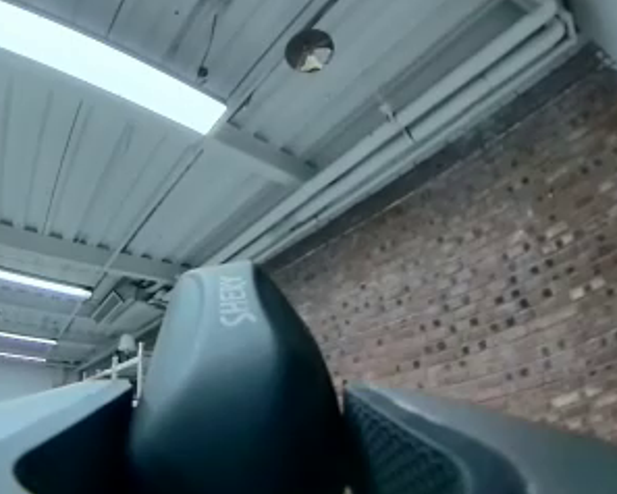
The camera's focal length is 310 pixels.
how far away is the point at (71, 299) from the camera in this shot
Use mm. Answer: I'd say 3309mm.
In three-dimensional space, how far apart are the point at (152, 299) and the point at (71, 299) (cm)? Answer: That's roughly 135.8cm.
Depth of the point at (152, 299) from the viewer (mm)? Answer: The camera is 3125mm from the point at (152, 299).
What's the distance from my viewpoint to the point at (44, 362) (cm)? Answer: The depth is 395.2cm.
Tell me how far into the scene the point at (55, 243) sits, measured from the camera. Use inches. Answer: The camera is 87.5in from the point at (55, 243).
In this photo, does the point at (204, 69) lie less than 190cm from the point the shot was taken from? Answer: yes
